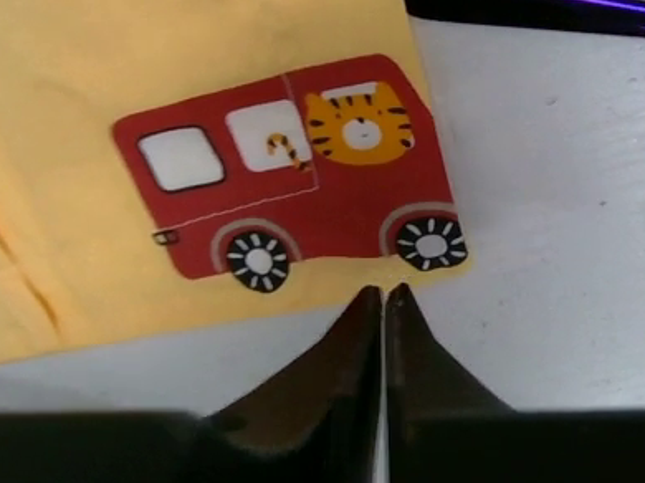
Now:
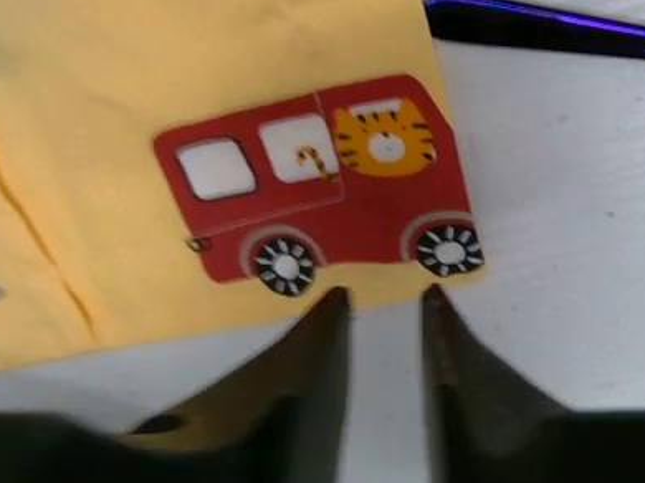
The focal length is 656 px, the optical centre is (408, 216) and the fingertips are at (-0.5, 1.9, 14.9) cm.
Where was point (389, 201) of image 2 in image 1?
[366, 191]
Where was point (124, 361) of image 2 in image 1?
[93, 360]
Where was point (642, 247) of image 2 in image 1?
[637, 238]
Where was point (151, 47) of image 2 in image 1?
[106, 28]
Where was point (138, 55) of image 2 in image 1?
[92, 37]
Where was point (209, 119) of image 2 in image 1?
[171, 105]
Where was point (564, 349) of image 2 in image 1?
[556, 346]
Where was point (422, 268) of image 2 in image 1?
[403, 263]
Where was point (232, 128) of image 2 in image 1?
[196, 114]
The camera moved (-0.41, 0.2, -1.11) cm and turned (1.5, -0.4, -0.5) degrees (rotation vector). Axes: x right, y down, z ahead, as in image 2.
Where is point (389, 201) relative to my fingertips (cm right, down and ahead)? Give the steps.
Same point in image 1: (366, 191)
Lens distortion: small
With the camera's turn undone = (366, 191) rotated by (-1.5, 0.4, 0.5) degrees = (371, 208)
Parallax in x = 371 - 389 = -18 px
Pixels from centre = 371 - 408 = -37 px
Depth = (focal length · move right - pixels from centre · move ahead) / parallax = (656 · (-0.41) - (-37) · (-1.11)) / (-18) = (-268.96 - 41.07) / (-18) = -310.03 / (-18) = 17.2 cm
Right of the camera = (x - centre x) · depth / focal length = (389 - 408) · 17.2 / 656 = -0.5 cm
Down from the camera = (y - centre y) · depth / focal length = (201 - 216) · 17.2 / 656 = -0.4 cm
Offset = (right, down, depth) - fingertips = (-0.5, -0.4, 17.2) - (-0.5, 1.9, 14.9) = (0.0, -2.3, 2.3) cm
Between the fingers? no
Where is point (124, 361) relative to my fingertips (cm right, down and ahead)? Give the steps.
Same point in image 1: (93, 360)
Lens distortion: small
With the camera's turn undone = (93, 360) rotated by (-1.5, 0.4, 0.5) degrees = (95, 375)
Parallax in x = 95 - 124 = -29 px
Pixels from centre = 95 - 408 = -313 px
Depth = (focal length · move right - pixels from centre · move ahead) / parallax = (656 · (-0.41) - (-313) · (-1.11)) / (-29) = (-268.96 - 347.43) / (-29) = -616.39 / (-29) = 21.3 cm
Right of the camera = (x - centre x) · depth / focal length = (124 - 408) · 21.3 / 656 = -9.2 cm
Down from the camera = (y - centre y) · depth / focal length = (361 - 216) · 21.3 / 656 = 4.7 cm
Offset = (right, down, depth) - fingertips = (-9.2, 4.7, 21.3) - (-0.5, 1.9, 14.9) = (-8.7, 2.8, 6.4) cm
Between the fingers? no
